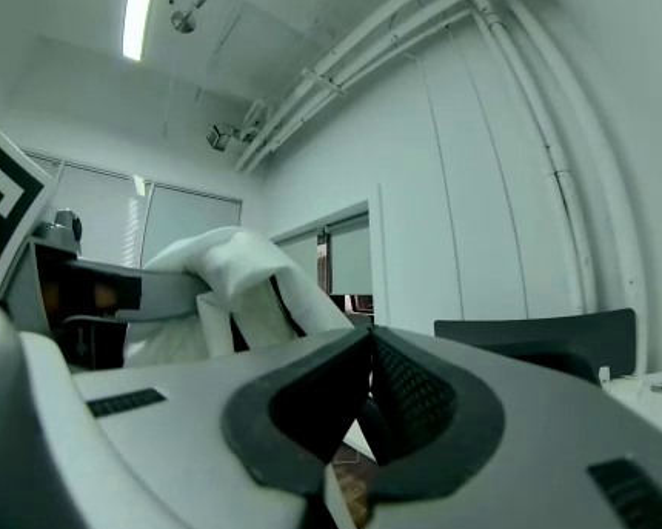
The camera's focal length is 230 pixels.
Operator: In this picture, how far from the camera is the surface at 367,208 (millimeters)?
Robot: About 1694 millimeters
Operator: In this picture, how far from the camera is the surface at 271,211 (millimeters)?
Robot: About 2915 millimeters
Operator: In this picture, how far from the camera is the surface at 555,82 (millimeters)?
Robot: About 548 millimeters
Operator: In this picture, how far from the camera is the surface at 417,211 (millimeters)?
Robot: About 1228 millimeters
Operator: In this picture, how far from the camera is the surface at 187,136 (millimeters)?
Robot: About 2740 millimeters
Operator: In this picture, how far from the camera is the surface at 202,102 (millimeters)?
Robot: About 2777 millimeters
